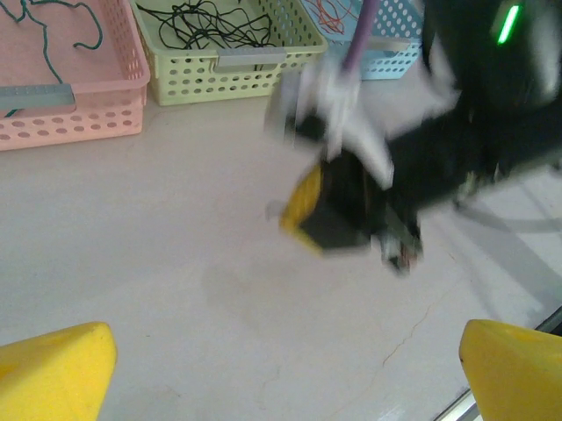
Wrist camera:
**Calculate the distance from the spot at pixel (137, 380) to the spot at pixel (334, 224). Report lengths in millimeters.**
The distance of the spot at pixel (137, 380) from the spot at pixel (334, 224) is about 196 millimetres.

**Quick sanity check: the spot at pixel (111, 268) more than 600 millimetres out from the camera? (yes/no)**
no

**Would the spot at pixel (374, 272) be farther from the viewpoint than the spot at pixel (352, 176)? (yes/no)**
yes

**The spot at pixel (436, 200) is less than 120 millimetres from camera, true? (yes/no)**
no

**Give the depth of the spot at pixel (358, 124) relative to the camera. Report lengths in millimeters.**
From the viewpoint of this photo, the spot at pixel (358, 124) is 187 millimetres away.

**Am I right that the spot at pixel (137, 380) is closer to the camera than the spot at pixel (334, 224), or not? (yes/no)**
no

